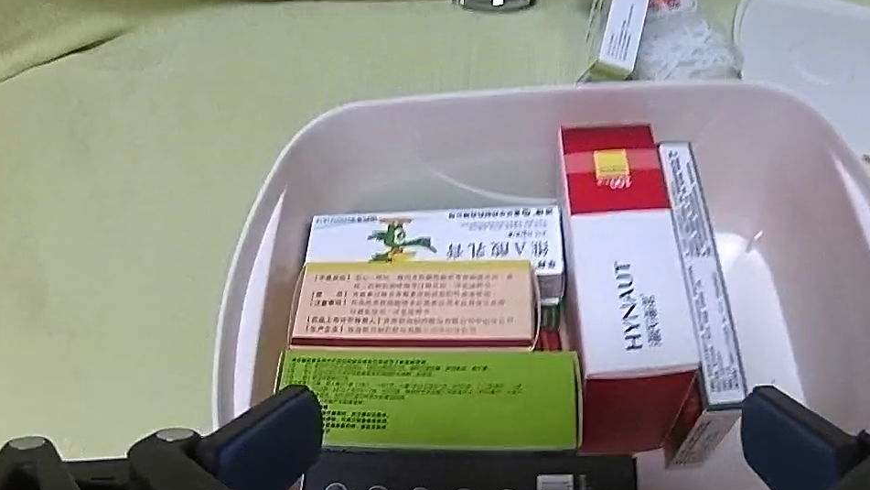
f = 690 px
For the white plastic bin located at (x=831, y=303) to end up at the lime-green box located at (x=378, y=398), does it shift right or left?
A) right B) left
B

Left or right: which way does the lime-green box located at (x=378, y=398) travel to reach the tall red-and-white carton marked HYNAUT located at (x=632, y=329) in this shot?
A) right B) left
A

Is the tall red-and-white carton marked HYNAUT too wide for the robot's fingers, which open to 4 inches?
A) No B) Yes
A

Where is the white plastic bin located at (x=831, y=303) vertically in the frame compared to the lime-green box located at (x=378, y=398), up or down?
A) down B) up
B

